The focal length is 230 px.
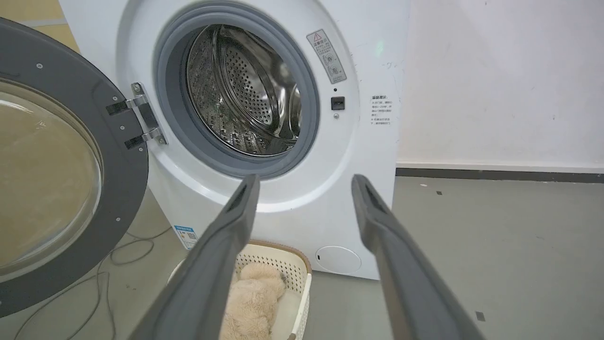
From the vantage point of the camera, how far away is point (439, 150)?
2.872ft

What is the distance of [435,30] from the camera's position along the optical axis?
68.8cm

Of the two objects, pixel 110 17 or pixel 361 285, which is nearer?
pixel 110 17

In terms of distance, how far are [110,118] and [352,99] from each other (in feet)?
1.486

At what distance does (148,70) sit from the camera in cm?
45.3

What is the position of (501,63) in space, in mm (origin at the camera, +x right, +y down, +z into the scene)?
(619, -320, 685)

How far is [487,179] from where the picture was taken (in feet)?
2.889

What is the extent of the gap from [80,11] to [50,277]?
491 mm

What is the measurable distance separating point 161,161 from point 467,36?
927mm

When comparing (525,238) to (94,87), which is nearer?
(94,87)

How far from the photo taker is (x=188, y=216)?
647mm

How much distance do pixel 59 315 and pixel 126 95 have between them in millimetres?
698

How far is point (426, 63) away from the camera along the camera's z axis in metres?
0.740

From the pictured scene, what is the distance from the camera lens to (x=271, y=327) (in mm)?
489

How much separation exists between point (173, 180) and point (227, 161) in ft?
0.512

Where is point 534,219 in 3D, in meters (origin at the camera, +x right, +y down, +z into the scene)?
(0.741, 0.163, 0.699)

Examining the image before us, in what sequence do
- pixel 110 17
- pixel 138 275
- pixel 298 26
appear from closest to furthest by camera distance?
pixel 298 26
pixel 110 17
pixel 138 275

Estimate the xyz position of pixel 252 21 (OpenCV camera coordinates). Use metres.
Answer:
(-0.073, -0.225, 0.355)

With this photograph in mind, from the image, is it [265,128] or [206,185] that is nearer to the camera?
[206,185]

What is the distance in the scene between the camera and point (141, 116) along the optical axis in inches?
19.35

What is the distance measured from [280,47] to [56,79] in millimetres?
368

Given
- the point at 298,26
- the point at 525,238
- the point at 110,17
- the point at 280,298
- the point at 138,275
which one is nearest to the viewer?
the point at 298,26

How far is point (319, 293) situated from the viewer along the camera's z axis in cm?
60.9
